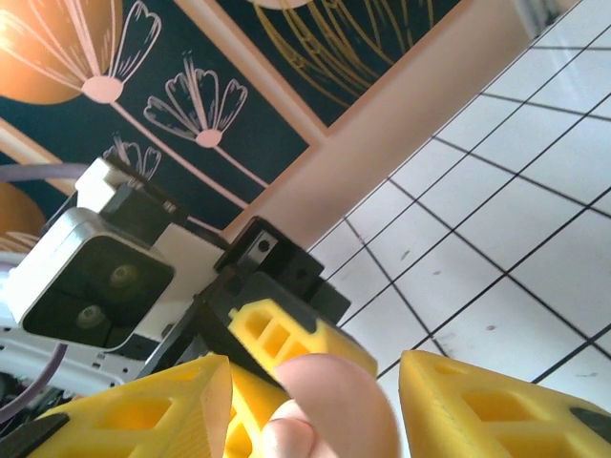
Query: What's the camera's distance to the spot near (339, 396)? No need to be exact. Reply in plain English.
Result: It's 3 inches away.
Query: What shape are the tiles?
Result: Square, in a grid.
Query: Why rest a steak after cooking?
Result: Resting lets the juices settle so the meat stays moist when it's cut.
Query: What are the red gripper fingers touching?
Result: The gripper fingers are yellow, not red, and a rounded pinkish object is between them.
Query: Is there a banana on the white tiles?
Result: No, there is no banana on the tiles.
